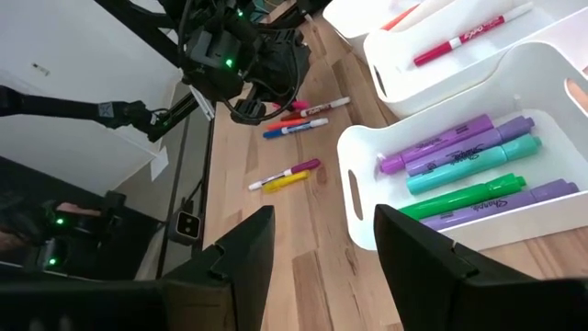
- Left or right: which direction should I push the red marker near (x=450, y=45) to widen its gap from the photo's centre line?
- right
- After a quarter turn counterclockwise, is the red marker near (x=450, y=45) below or above the orange marker near (x=288, y=123)?
- above
- In a horizontally flipped copy of this image, which side of the orange marker near (x=288, y=123) would the purple marker near (x=517, y=127) be on, left or right?
- left
- Rotate this image 180 degrees: would the red marker near (x=450, y=45) then appear lower than the purple marker near (x=517, y=127)?
- yes
- After a vertical flip of this frame, where would the purple marker near (x=517, y=127) appear: right or left?
- right
